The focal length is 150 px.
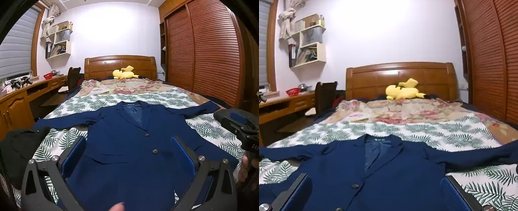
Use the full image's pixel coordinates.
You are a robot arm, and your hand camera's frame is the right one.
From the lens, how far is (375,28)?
201.7 centimetres

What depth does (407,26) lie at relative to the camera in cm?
196.7

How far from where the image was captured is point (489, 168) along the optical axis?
0.379 m

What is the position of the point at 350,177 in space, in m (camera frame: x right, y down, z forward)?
(-0.108, 0.203, 0.398)

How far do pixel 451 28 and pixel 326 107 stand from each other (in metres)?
1.953

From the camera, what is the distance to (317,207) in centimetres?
25.6

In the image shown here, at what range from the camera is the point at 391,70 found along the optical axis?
6.566 feet

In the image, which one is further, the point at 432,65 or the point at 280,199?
the point at 432,65

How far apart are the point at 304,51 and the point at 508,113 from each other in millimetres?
2504

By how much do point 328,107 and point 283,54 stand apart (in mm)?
1224

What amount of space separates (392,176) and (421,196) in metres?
0.121

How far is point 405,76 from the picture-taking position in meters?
1.961

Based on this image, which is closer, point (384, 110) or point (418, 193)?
point (418, 193)

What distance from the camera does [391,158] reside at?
51.3 centimetres

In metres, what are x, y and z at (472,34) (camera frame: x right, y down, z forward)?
(0.914, -0.806, 1.378)

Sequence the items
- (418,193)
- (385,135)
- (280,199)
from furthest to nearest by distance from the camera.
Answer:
(385,135), (418,193), (280,199)

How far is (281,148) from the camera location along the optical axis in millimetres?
562
